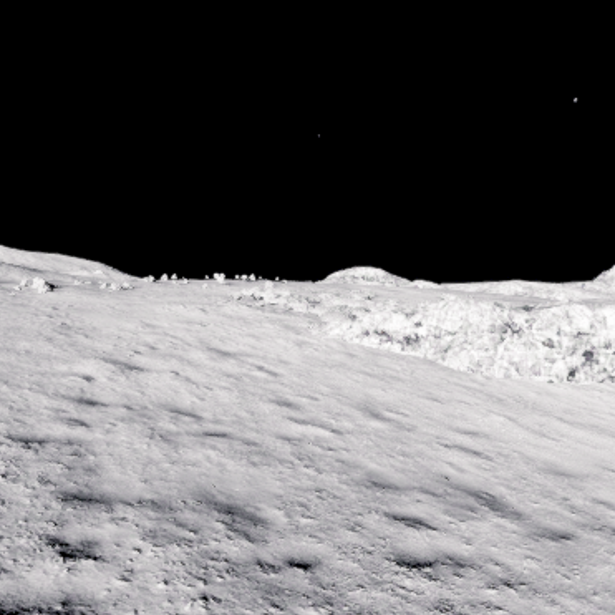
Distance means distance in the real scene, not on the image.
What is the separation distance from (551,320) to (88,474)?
14.7 metres

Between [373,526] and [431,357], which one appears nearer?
[373,526]

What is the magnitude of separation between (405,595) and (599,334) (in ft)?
46.1

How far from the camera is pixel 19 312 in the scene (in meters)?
18.2

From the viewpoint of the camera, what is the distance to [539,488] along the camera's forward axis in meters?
9.16

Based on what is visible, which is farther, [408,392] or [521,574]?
[408,392]

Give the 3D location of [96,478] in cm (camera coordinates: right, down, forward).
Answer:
(-271, 224, 727)

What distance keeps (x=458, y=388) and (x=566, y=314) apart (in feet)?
16.5

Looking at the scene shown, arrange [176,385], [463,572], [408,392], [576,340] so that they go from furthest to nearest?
[576,340], [408,392], [176,385], [463,572]

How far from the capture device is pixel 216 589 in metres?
5.14

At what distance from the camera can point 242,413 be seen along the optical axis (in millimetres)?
11016

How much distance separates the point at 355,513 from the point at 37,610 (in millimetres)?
3920

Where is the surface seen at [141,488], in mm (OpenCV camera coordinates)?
(-2100, 2340, 7131)

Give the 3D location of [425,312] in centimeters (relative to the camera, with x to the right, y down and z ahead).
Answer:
(425, 20, 1852)

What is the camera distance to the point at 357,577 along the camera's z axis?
570cm

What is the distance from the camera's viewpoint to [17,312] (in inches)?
714

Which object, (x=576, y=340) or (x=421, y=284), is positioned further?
(x=421, y=284)

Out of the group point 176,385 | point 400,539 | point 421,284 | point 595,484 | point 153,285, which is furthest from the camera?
point 421,284

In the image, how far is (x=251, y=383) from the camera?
13232mm

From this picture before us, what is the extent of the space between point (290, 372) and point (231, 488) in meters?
7.20

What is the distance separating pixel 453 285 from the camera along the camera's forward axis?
36.4m

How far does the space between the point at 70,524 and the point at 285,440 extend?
4.41m

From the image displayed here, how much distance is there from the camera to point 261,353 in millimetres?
16200
